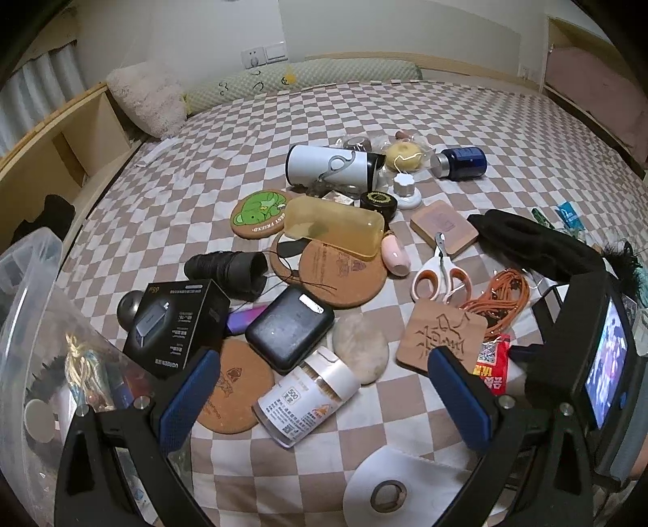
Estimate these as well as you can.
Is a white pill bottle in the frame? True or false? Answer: True
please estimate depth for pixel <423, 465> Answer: About 5.6 inches
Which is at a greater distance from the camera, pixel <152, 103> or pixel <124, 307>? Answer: Pixel <152, 103>
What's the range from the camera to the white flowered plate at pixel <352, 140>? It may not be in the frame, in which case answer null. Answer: null
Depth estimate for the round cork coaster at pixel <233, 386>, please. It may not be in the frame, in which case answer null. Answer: About 8.2 inches
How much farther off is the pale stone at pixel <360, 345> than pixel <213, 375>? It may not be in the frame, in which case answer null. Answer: About 4.3 inches
